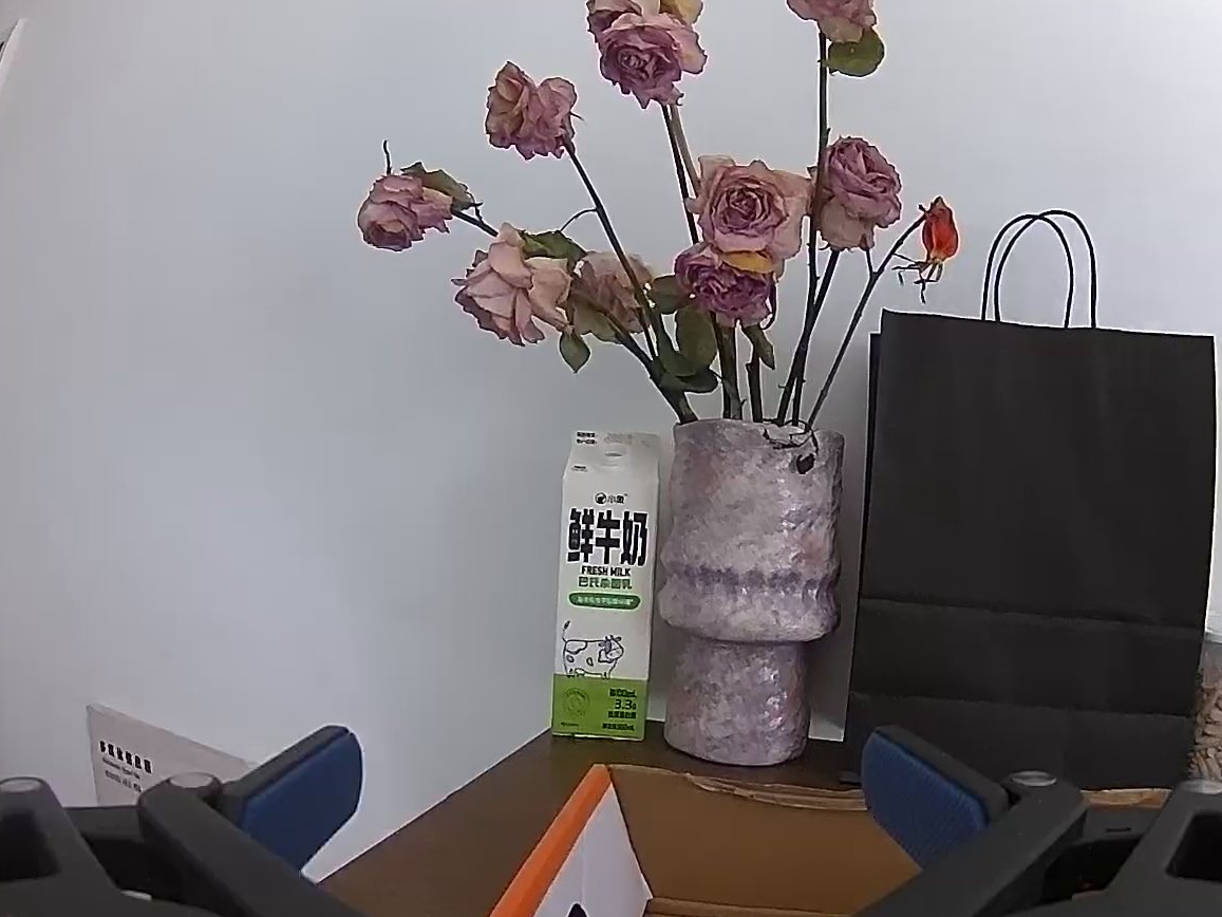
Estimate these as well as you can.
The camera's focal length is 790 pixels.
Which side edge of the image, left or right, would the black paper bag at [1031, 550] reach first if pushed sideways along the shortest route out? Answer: right
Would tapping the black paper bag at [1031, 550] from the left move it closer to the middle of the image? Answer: no
